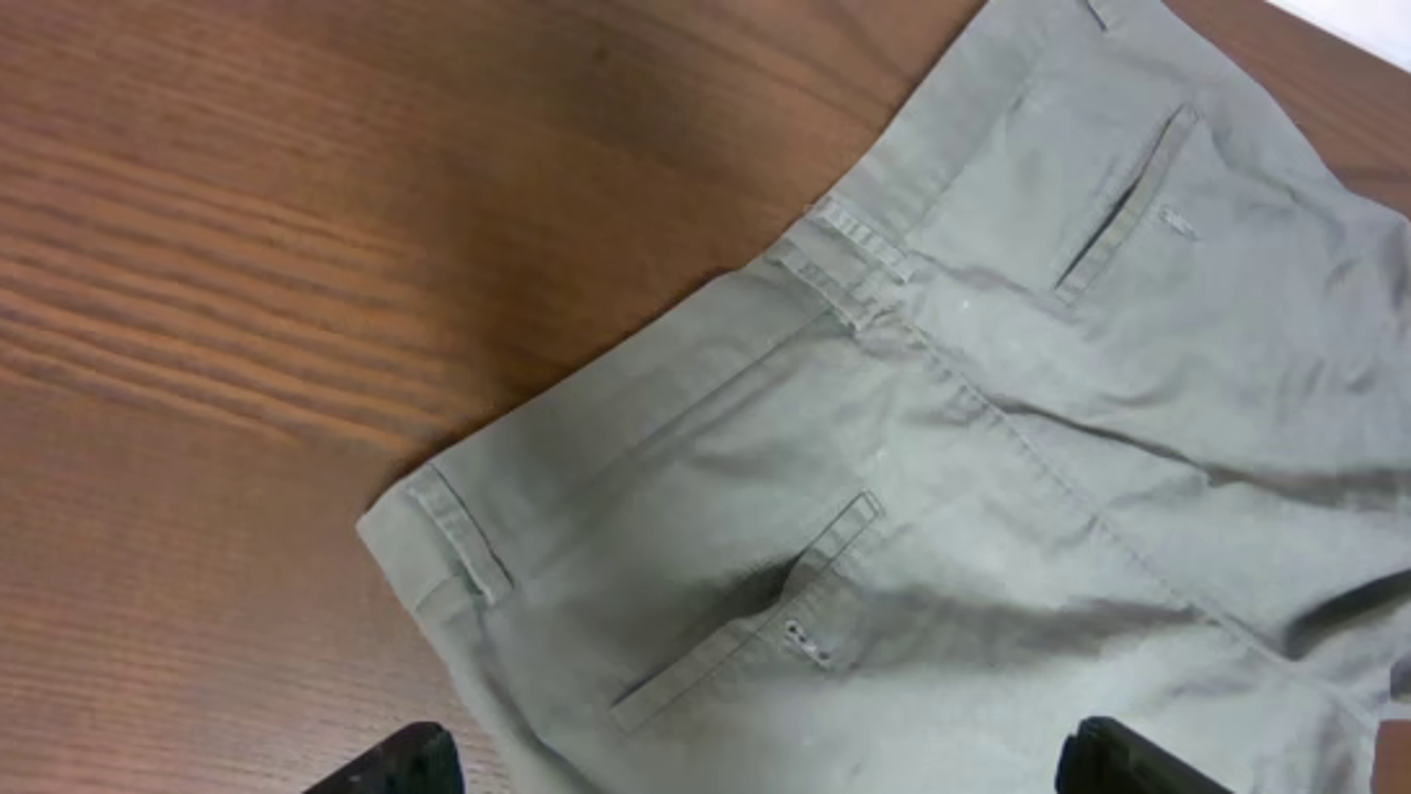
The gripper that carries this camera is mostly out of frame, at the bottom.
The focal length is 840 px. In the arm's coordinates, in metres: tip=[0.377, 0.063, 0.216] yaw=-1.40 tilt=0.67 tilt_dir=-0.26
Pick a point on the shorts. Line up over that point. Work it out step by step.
Shorts: at (1094, 443)
Going straight down, the gripper lands at: (564, 642)
Offset right in the image ≈ 0.237 m
Offset up in the image ≈ 0.089 m
Image right, in the arm's axes = (cos(yaw), sin(yaw)) = (cos(-1.40), sin(-1.40)) = (0.170, -0.985)
Image up, in the arm's axes = (-sin(yaw), cos(yaw)) = (0.985, 0.170)
Move = offset right × image right + offset up × image up = 0.237 × (0.170, -0.985) + 0.089 × (0.985, 0.170) = (0.128, -0.218) m
New position = tip + move = (0.377, 0.063) + (0.128, -0.218) = (0.505, -0.155) m
Length of the move = √(0.128² + (-0.218)²) = 0.253 m
Lined up before the move (within 0.02 m)? 0.253 ≥ 0.02, so no
